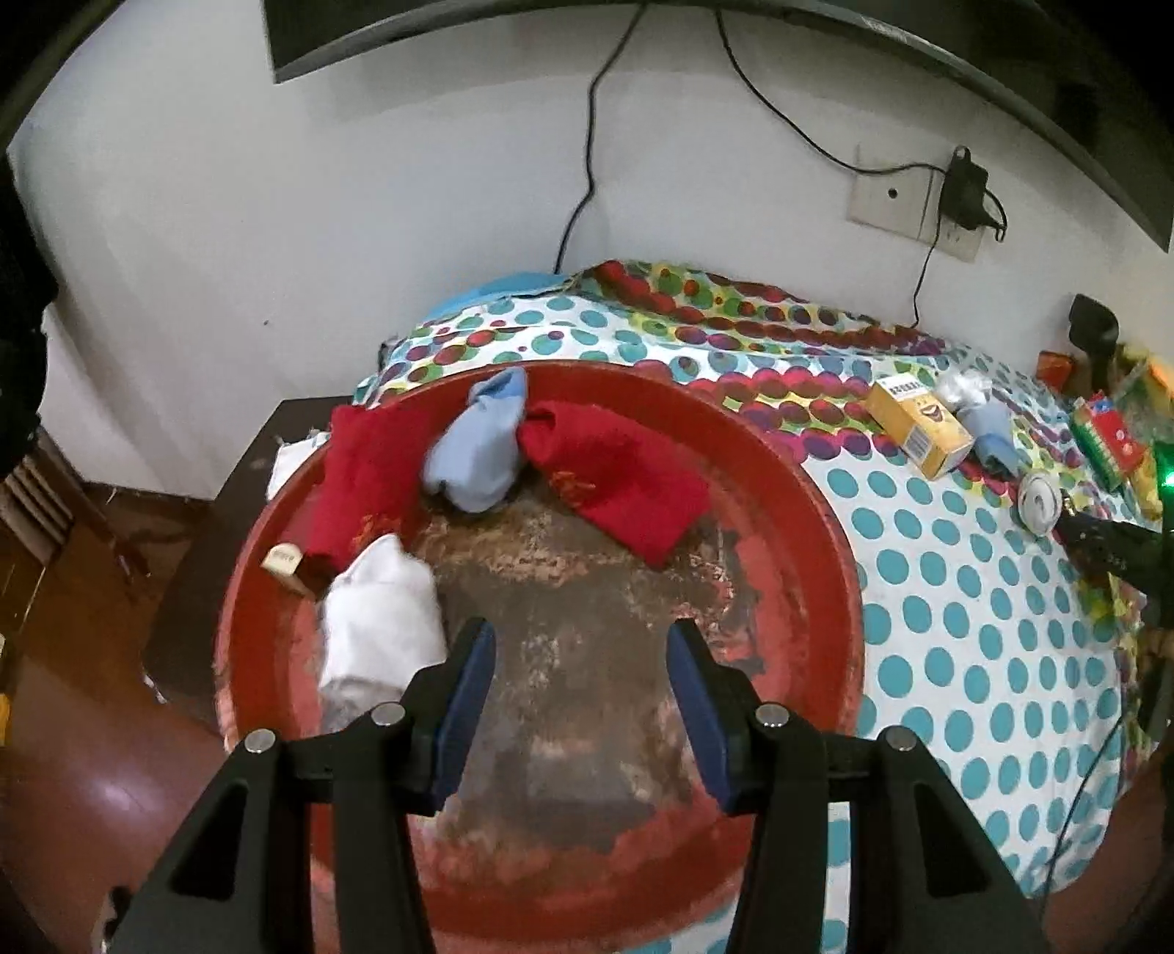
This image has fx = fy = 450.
Next: overall length of the light blue sock near (475, 465). -> 79mm.
Is the breadth of the light blue sock near (475, 465) smaller than 17mm? Answer yes or no. -> No.
What's farther from the viewpoint: the small box near (902, 405) or the light blue sock near (475, 465)? -> The small box.
